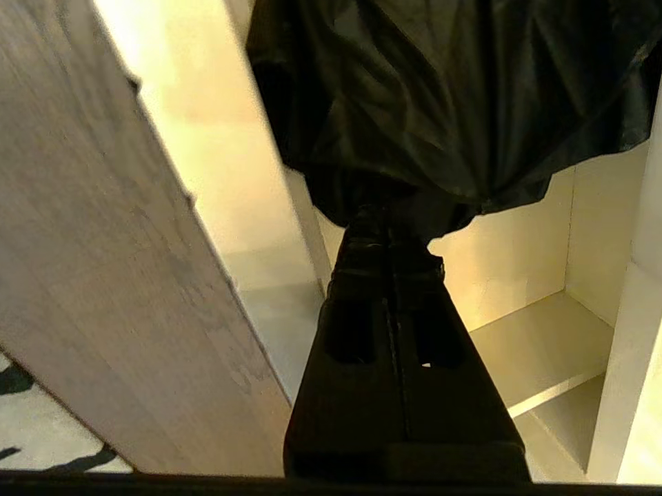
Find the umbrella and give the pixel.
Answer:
(446, 89)

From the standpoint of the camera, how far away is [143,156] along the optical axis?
1.571ft

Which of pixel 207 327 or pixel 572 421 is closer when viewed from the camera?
pixel 572 421

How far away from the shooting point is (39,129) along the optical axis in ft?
1.424

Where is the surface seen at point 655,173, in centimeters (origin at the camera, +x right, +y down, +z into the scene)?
(10.6, -2.4, 14.1)

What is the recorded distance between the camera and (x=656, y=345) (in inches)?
6.65

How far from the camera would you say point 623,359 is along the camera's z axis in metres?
0.191

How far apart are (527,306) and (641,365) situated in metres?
0.146

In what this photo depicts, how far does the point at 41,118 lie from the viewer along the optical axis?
430 mm

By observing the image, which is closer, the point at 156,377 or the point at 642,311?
the point at 642,311

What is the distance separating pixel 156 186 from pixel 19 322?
0.232 metres

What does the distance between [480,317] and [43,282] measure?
1.563 feet

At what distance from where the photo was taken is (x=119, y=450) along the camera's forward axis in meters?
0.668

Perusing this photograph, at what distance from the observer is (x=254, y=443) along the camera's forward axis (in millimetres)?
763

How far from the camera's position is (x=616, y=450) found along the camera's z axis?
0.221 metres

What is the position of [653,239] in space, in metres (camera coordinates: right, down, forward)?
(0.112, -0.003, 0.151)

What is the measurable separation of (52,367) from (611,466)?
0.604 meters

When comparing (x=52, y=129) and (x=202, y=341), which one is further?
(x=202, y=341)
